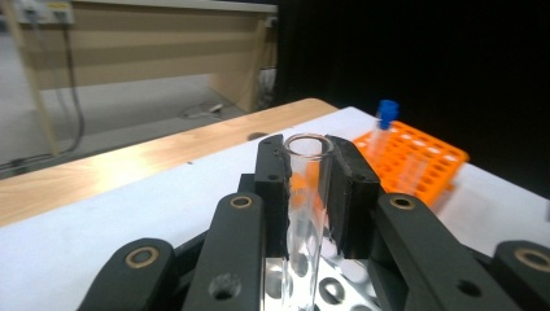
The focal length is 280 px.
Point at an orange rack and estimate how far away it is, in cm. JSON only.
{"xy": [415, 163], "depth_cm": 24.4}
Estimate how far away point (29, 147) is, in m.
1.396
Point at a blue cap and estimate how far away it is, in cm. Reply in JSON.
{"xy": [388, 108], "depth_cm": 29.3}
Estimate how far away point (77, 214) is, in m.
0.275
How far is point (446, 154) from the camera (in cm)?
40.0
